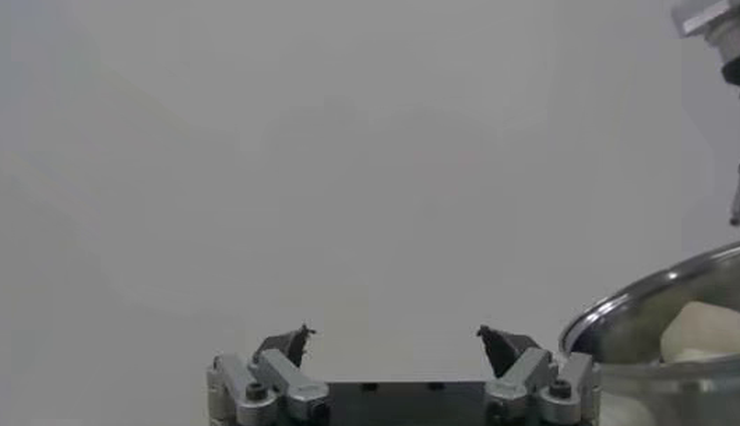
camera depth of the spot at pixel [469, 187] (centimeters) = 64.9
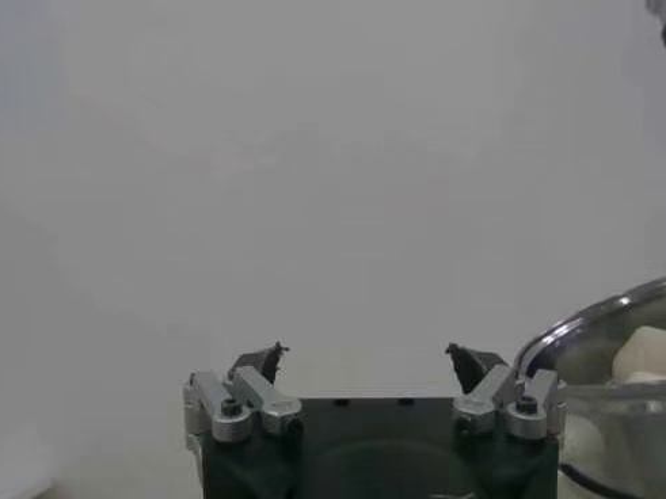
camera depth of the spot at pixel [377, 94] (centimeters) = 65.8
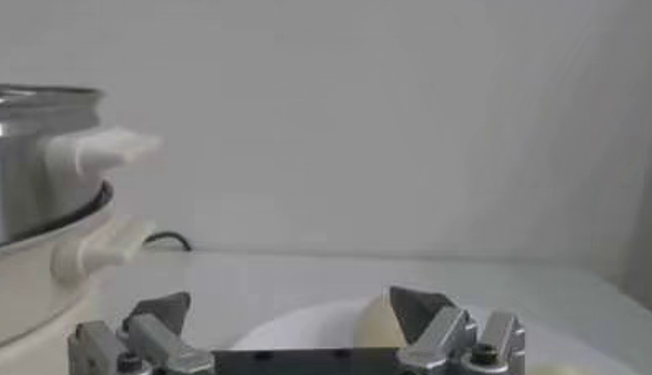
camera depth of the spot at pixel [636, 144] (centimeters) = 70.6
